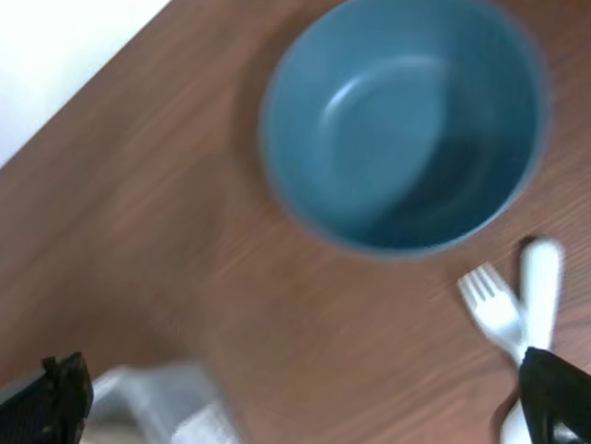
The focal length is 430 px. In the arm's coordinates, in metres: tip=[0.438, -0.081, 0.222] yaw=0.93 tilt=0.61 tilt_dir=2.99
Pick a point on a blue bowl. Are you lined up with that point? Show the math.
Blue bowl: pixel (404, 119)
Going straight down, the gripper lands at: (393, 297)
Offset right in the image ≈ 0.009 m
Offset up in the image ≈ 0.133 m
Image right, in the arm's axes = (cos(yaw), sin(yaw)) = (cos(0.93), sin(0.93)) = (0.598, 0.802)
Image up, in the arm's axes = (-sin(yaw), cos(yaw)) = (-0.802, 0.598)
Move = offset right · image right + offset up · image up = 0.009 · (0.598, 0.802) + 0.133 · (-0.802, 0.598) = (-0.101, 0.087) m
New position = tip + move = (0.438, -0.081) + (-0.101, 0.087) = (0.337, 0.006) m
Distance to move = √((-0.101)² + 0.087²) = 0.133 m
Lined up (within 0.02 m)? 0.133 ≥ 0.02, so no
